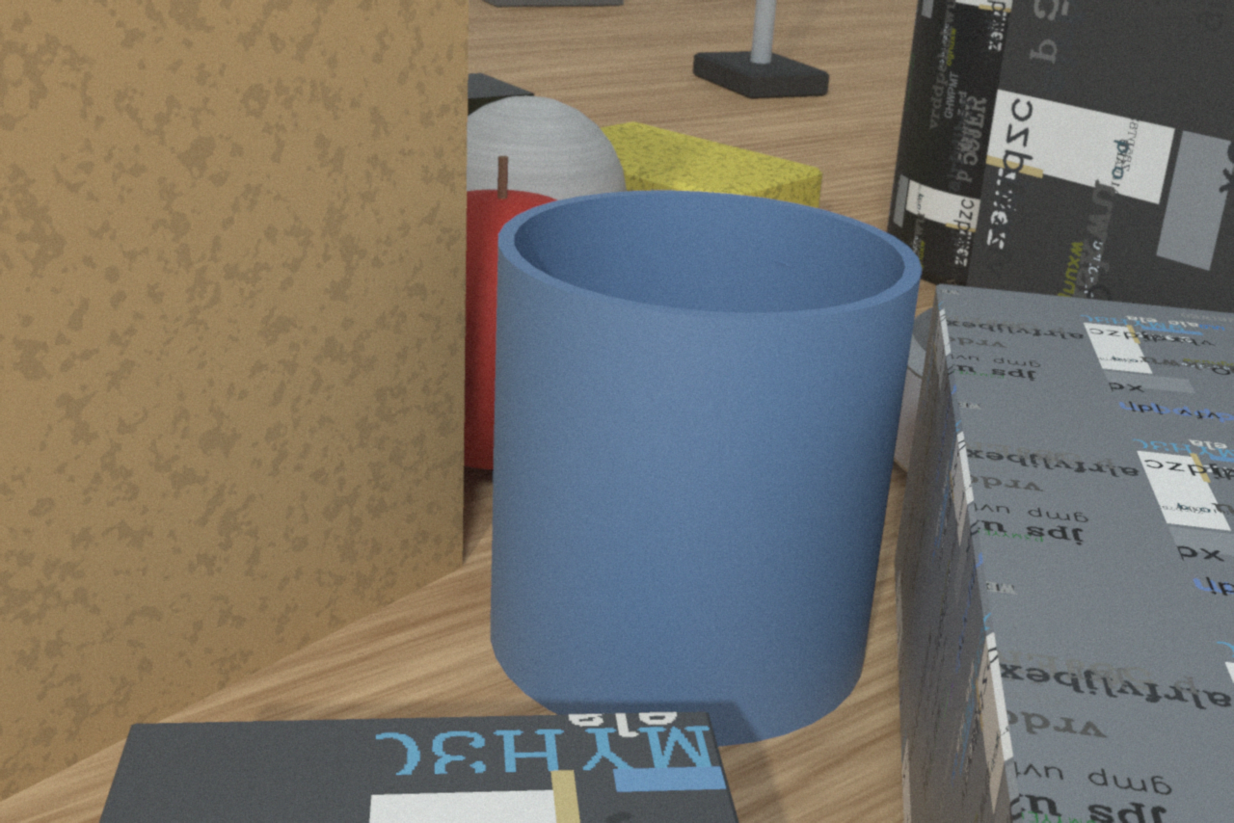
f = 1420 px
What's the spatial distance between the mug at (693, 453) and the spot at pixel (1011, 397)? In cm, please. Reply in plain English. The 3D distance between the mug at (693, 453) and the spot at pixel (1011, 397) comes to 5.7 centimeters.
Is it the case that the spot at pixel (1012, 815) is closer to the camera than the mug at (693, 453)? yes
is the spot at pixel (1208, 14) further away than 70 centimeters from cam no
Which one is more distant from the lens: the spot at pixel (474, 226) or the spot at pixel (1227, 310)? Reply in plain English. Of the spot at pixel (474, 226) and the spot at pixel (1227, 310), the more distant from the viewpoint is the spot at pixel (1227, 310).
